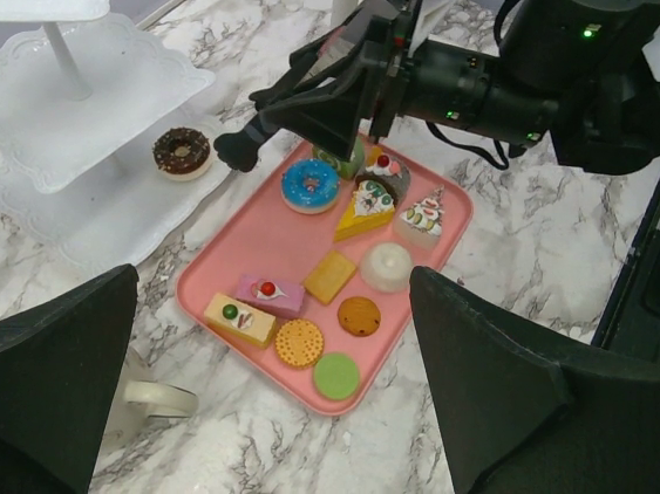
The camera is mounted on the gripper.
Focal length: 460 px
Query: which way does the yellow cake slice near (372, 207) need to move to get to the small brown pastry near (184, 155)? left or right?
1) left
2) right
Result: 1
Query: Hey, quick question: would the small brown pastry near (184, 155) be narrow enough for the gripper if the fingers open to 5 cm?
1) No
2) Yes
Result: 1
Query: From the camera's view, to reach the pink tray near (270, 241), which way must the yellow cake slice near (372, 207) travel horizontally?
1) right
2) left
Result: 2
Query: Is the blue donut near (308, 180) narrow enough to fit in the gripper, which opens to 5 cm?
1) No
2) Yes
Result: 1
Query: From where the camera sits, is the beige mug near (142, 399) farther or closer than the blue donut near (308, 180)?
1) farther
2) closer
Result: 2
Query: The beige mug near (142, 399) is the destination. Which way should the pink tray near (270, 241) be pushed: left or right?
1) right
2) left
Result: 2
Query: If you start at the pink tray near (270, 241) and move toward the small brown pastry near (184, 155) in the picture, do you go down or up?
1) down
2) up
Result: 2
